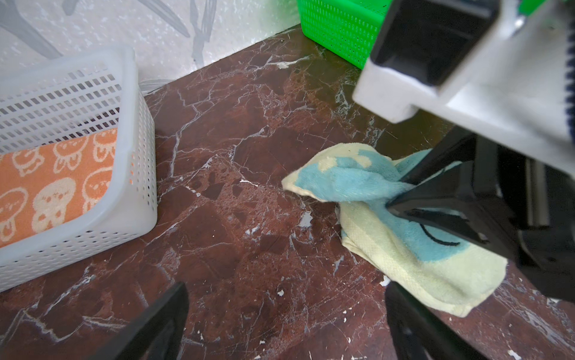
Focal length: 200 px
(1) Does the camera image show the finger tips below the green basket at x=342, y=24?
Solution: yes
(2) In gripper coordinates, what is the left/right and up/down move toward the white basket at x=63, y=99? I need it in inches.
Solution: left by 12.6 inches; up by 2.1 inches
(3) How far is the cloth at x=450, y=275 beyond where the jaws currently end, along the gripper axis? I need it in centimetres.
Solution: 4.2 centimetres
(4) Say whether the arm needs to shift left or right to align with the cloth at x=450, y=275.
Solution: right
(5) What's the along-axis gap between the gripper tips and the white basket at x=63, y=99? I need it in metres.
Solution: 0.252 metres
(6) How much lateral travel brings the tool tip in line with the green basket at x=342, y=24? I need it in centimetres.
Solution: right by 9.3 centimetres
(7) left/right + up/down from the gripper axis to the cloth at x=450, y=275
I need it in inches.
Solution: right by 4.9 inches; down by 1.6 inches
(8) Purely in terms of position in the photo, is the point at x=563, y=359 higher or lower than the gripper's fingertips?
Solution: lower
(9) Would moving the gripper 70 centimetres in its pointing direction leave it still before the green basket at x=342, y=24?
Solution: no
